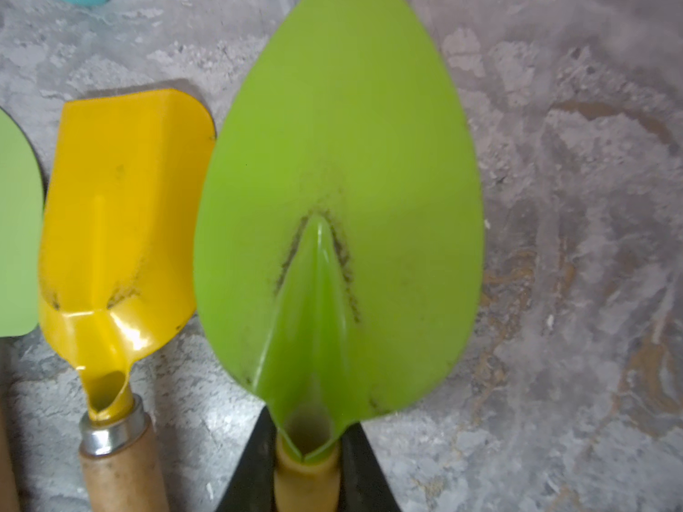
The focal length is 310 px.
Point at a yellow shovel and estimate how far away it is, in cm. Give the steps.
Location: (134, 142)
Edges: (40, 296), (191, 314)
Span in the image = √((191 - 40)² + (314 - 296)²) = 152 px
Actual span ≈ 4.9 cm
Depth = focal length × actual span / span in the image = 310 × 4.9 / 152 = 10.0 cm
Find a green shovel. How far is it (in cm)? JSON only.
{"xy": [338, 239], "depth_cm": 6.9}
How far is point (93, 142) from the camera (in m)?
0.110
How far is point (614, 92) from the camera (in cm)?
9.8
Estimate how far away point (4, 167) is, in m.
0.126
